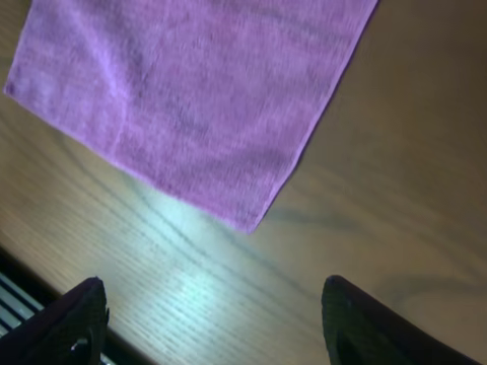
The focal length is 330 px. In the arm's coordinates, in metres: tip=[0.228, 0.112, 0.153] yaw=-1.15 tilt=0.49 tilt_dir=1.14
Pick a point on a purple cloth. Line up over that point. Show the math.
Purple cloth: pixel (187, 84)
Going straight down, the gripper lands at: (283, 214)
Offset right in the image ≈ -0.079 m
Offset up in the image ≈ 0.102 m
Image right, in the arm's axes = (cos(yaw), sin(yaw)) = (cos(-1.15), sin(-1.15)) = (0.408, -0.913)
Image up, in the arm's axes = (-sin(yaw), cos(yaw)) = (0.913, 0.408)
Move = offset right * image right + offset up * image up = -0.079 * (0.408, -0.913) + 0.102 * (0.913, 0.408) = (0.061, 0.114) m
Target = tip + move = (0.228, 0.112) + (0.061, 0.114) = (0.289, 0.226) m
Distance to move = sqrt(0.061^2 + 0.114^2) = 0.129 m
Lined up before moving (within 0.02 m)? 0.129 >= 0.02, so no
